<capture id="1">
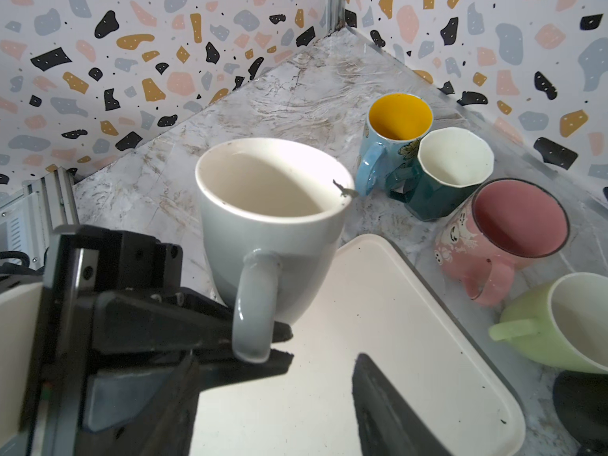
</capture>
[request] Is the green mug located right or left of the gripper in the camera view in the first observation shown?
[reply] right
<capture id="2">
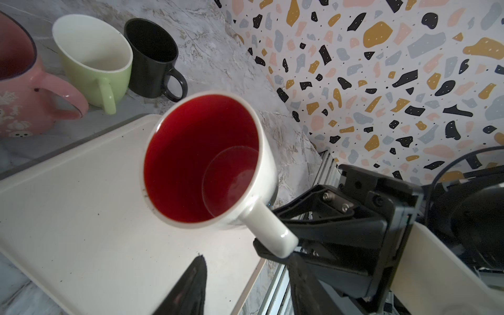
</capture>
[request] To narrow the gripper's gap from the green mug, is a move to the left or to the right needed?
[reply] left
